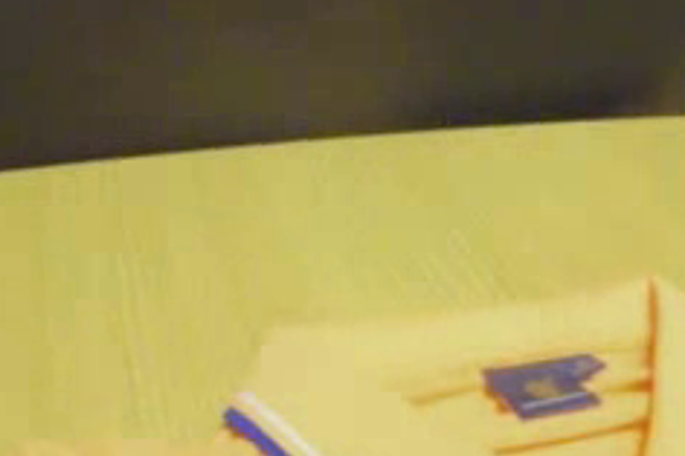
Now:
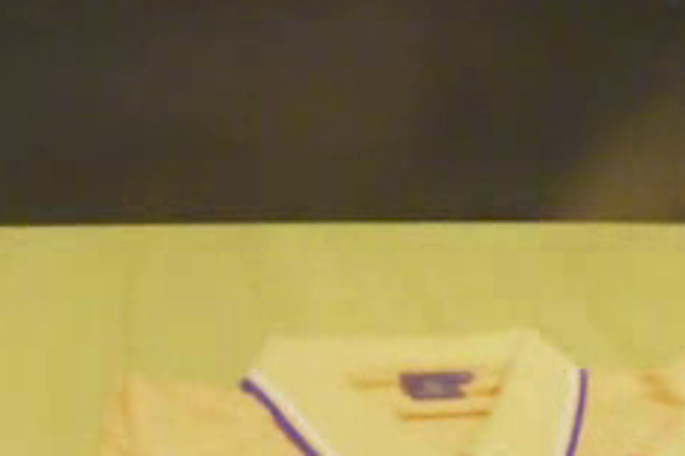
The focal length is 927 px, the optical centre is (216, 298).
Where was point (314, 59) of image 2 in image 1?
out of view
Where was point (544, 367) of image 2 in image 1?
out of view
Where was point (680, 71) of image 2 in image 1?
out of view
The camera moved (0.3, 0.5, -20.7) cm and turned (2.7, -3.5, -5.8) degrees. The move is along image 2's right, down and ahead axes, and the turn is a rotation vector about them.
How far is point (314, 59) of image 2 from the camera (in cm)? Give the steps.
Match in image 1: out of view, so can't triangulate
Depth: about 61.6 cm
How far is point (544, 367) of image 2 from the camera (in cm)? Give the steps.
Match in image 1: out of view, so can't triangulate
Depth: about 48.2 cm
